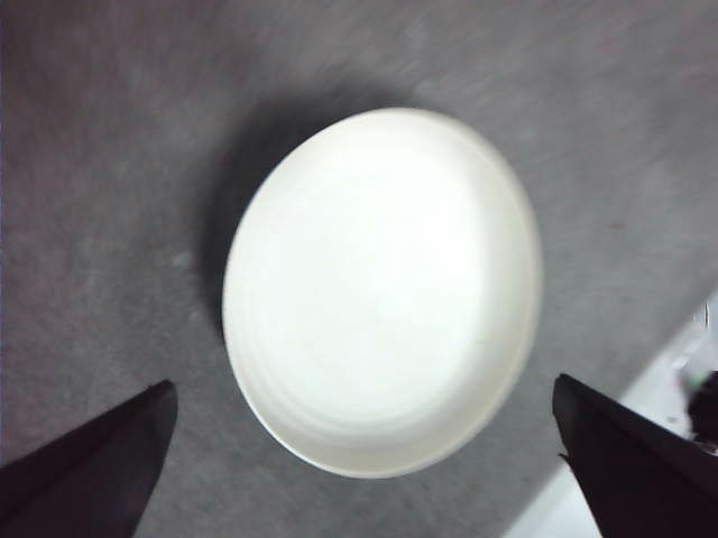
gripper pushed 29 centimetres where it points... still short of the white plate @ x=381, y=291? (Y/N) N
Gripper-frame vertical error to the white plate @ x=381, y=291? down by 5.1 centimetres
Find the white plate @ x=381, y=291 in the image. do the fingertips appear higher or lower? lower
